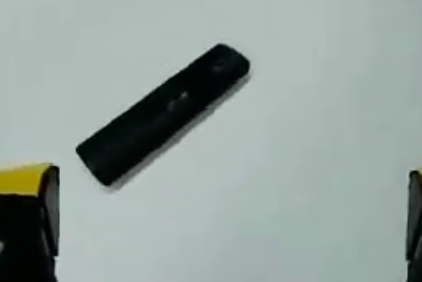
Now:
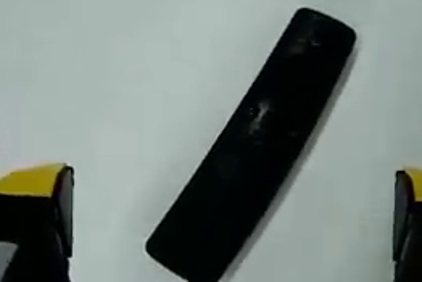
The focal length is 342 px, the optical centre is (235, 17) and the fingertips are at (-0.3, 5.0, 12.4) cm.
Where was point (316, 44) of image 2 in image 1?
[222, 65]
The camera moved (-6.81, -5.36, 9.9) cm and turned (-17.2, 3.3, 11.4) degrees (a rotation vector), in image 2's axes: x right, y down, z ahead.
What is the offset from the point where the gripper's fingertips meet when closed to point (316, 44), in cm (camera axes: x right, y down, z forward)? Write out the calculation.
In image 1: (222, 65)
Lens distortion: small
Corrected for the turn = (222, 65) rotated by (17.2, -3.3, -11.4) degrees = (202, -34)
Shift in x = 202 - 316 = -114 px
Pixels from centre = 202 - 235 = -33 px
Depth = (focal length * move right - pixels from centre * move ahead) / shift = (342 * (-6.81) - (-33) * 9.9) / (-114) = (-2329.02 - (-326.7)) / (-114) = -2002.32 / (-114) = 17.6 cm
Right of the camera = (x - centre x) * depth / focal length = (316 - 235) * 17.6 / 342 = 4.2 cm
Down from the camera = (y - centre y) * depth / focal length = (44 - 17) * 17.6 / 342 = 1.4 cm
Offset = (right, down, depth) - fingertips = (4.2, 1.4, 17.6) - (-0.3, 5.0, 12.4) = (4.5, -3.6, 5.2) cm
Between the fingers? no
